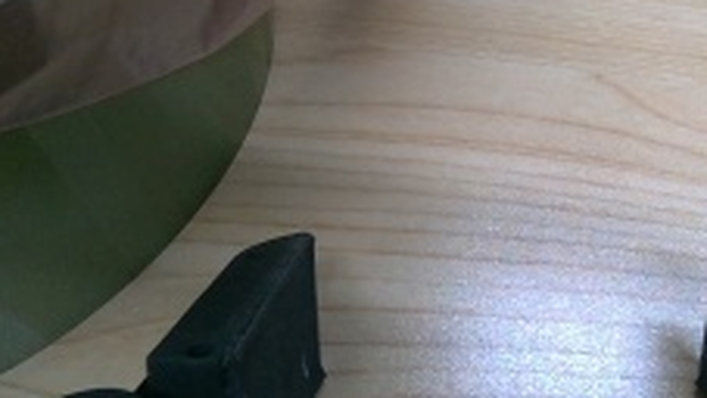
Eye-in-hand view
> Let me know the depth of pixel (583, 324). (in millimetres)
It's about 107 mm away.
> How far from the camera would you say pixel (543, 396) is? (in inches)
Roughly 4.0 in from the viewpoint.
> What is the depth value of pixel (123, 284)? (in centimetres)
That's 12.1 cm.
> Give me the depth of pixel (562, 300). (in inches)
Pixel (562, 300) sits about 4.3 in away.
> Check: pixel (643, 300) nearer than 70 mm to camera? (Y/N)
N
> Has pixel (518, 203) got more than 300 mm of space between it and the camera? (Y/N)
N
